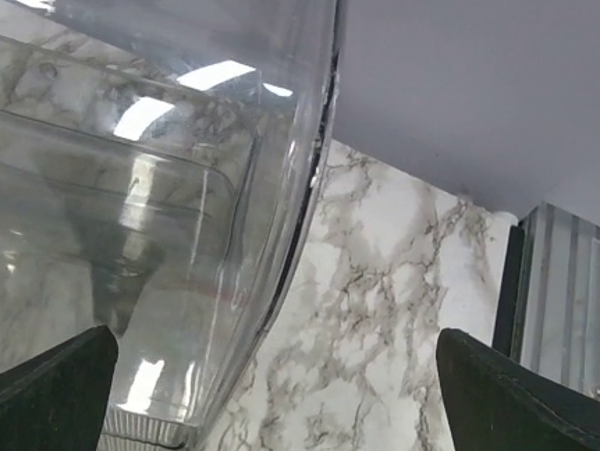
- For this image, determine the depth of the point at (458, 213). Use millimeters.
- Depth: 546 millimeters.
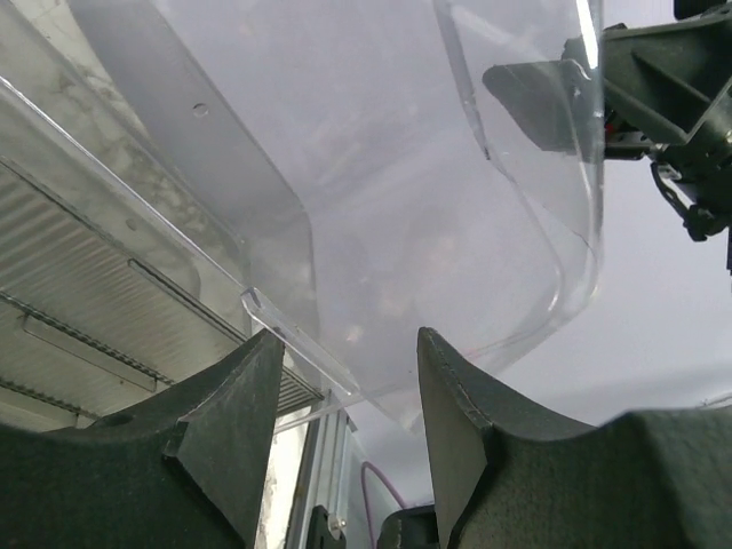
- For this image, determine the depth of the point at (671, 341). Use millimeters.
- Depth: 671 millimeters.
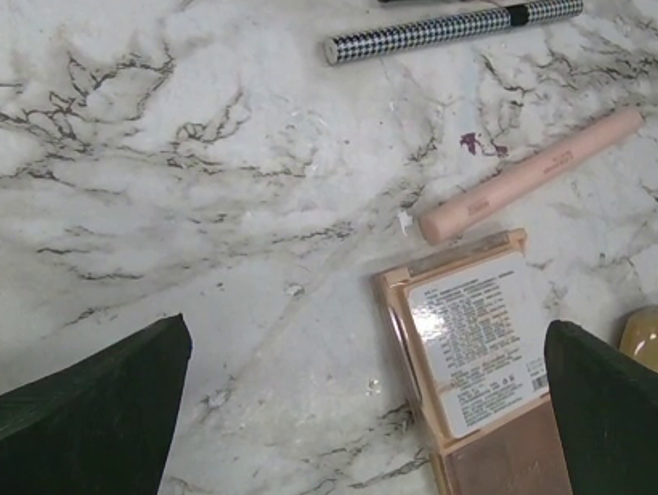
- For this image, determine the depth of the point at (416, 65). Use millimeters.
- Depth: 247 millimeters.
